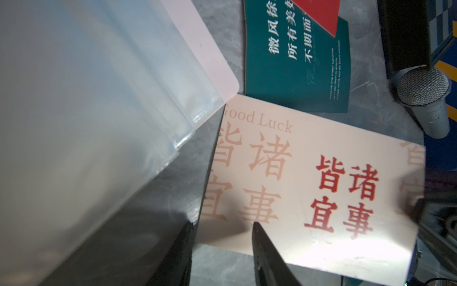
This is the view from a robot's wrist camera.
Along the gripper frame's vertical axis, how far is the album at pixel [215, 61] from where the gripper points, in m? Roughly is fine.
0.08 m up
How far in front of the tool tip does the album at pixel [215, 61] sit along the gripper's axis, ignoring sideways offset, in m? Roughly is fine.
0.05 m
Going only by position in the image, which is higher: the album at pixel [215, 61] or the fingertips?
the album at pixel [215, 61]
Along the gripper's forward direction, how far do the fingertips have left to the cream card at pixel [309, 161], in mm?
29 mm
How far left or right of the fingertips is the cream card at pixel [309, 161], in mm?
59 mm right
